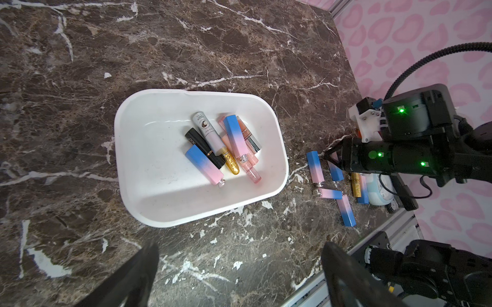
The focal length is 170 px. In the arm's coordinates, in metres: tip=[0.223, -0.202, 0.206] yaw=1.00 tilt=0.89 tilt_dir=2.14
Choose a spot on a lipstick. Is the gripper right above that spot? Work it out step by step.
Lipstick: at (195, 156)
Going straight down, the gripper lands at: (180, 225)
Offset right in the image ≈ 0.010 m
Offset up in the image ≈ 0.099 m
Image right, in the arm's axes = (cos(yaw), sin(yaw)) = (cos(1.00), sin(1.00)) = (0.540, 0.841)
Image up, in the arm's axes = (-sin(yaw), cos(yaw)) = (-0.841, 0.540)
Move = offset right × image right + offset up × image up = 0.010 × (0.540, 0.841) + 0.099 × (-0.841, 0.540) = (-0.078, 0.062) m
Goal = tip + move = (0.223, -0.202) + (-0.078, 0.062) = (0.145, -0.140) m
Distance to move = √((-0.078)² + 0.062²) = 0.100 m
Lined up (within 0.02 m)? 0.100 ≥ 0.02, so no
